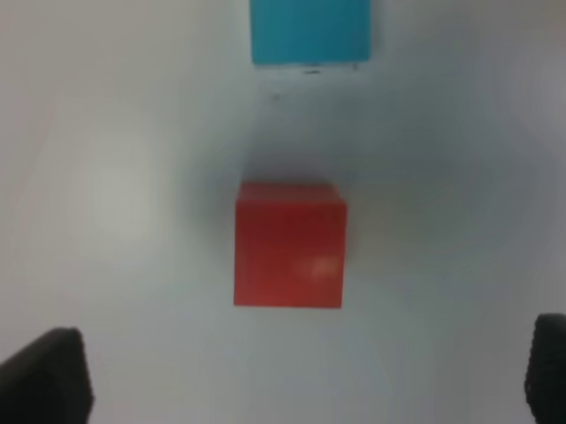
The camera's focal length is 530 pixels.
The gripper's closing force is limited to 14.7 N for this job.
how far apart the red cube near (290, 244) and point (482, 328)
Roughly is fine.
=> 4 inches.
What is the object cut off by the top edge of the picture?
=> a blue block
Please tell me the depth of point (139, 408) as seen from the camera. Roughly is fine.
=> 10 inches.
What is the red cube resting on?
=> a pale, smooth surface
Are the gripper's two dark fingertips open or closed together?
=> open
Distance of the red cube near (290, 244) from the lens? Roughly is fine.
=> 8 inches.
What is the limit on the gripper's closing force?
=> 14.7 N
